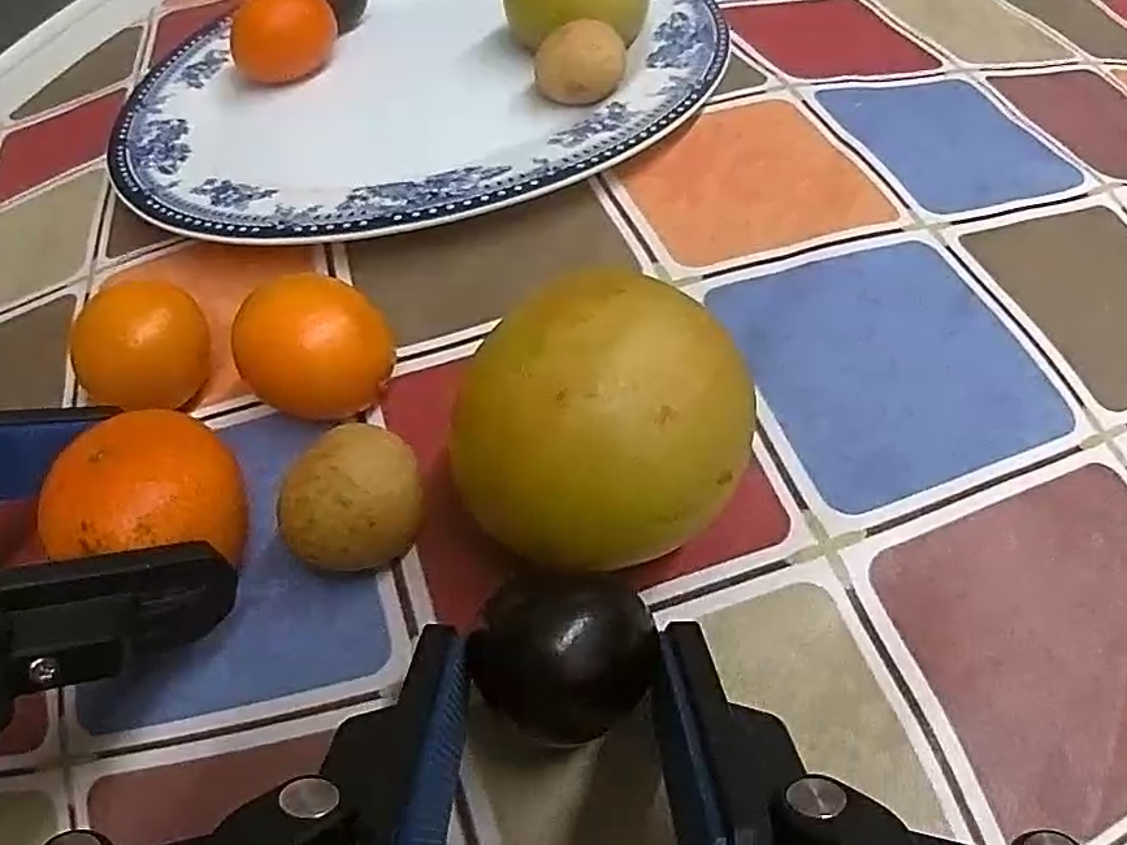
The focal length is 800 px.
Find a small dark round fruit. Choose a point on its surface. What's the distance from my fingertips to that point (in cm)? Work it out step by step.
Where the fingertips would meet: pixel (566, 654), depth ≈ 12.9 cm
Small dark round fruit: pixel (564, 676), depth ≈ 10.6 cm
Ahead = object depth - fingertip depth = 10.6 - 12.9 = -2.3 cm
Right of the fingertips ≈ 0.0 cm
Down from the fingertips ≈ -0.3 cm
Total distance = √(ahead² + right² + down²) = √((-2.3)² + 0.0² + (-0.3)²) = 2.3 cm
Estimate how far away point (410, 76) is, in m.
0.259
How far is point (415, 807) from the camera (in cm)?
8.1
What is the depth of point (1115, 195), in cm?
20.3
